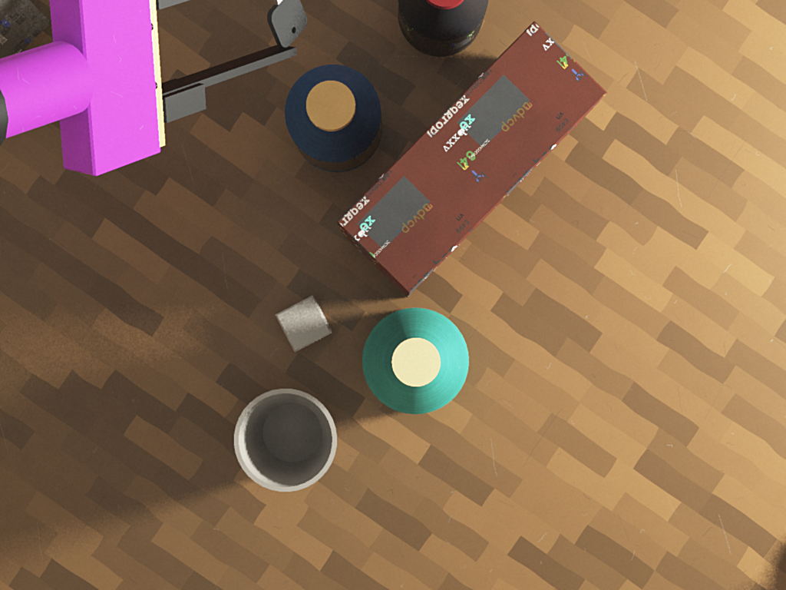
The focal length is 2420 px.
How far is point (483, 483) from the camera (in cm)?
164.5
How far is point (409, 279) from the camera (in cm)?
142.7
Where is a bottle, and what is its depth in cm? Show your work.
Position in the image: (415, 360)
Endpoints: (391, 408), (439, 313)
Size in the image = sqrt((439 - 391)^2 + (408 - 313)^2) = 106 px
Physical size ≈ 6.7 cm
Depth = focal length * physical size / size in the image = 2420 * 6.7 / 106 = 153.0 cm
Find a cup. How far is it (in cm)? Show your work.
Position in the image: (285, 439)
Endpoints: (234, 440), (336, 440)
Size in the image = 336 - 234 = 102 px
Physical size ≈ 6.5 cm
Depth = focal length * physical size / size in the image = 2420 * 6.5 / 102 = 154.2 cm
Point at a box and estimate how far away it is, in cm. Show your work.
Position in the image: (470, 159)
Endpoints: (370, 260), (570, 57)
Size in the image = sqrt((570 - 370)^2 + (260 - 57)^2) = 285 px
Physical size ≈ 16.8 cm
Depth = focal length * physical size / size in the image = 2420 * 16.8 / 285 = 142.7 cm
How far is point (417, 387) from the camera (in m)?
1.52
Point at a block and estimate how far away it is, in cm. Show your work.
Position in the image: (304, 323)
Endpoints: (285, 333), (323, 313)
Size in the image = sqrt((323 - 285)^2 + (333 - 313)^2) = 43 px
Physical size ≈ 2.9 cm
Depth = focal length * physical size / size in the image = 2420 * 2.9 / 43 = 163.2 cm
